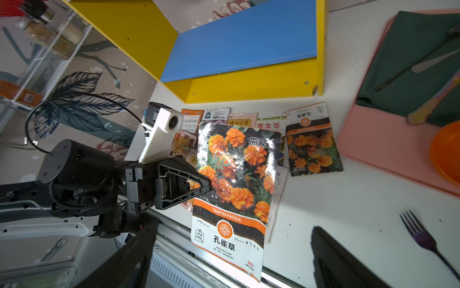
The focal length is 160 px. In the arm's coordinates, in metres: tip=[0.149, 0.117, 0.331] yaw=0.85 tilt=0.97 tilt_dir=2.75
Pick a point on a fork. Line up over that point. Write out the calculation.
Fork: pixel (419, 233)
Spot straight below the gripper: (293, 226)
Gap right in the image ≈ 0.203 m
Gap up in the image ≈ -0.008 m
Image right, in the arm's axes = (cos(yaw), sin(yaw)) = (cos(0.85), sin(0.85)) = (0.660, 0.751)
Image up, in the arm's axes = (-sin(yaw), cos(yaw)) = (-0.751, 0.660)
Move = gap right × image right + gap up × image up = 0.203 × (0.660, 0.751) + (-0.008) × (-0.751, 0.660) = (0.140, 0.147) m
Target = tip + move = (0.149, 0.117) + (0.140, 0.147) = (0.289, 0.264) m
Length of the move = √(0.140² + 0.147²) = 0.203 m
Lined up to begin with (within 0.02 m)? 0.203 ≥ 0.02, so no
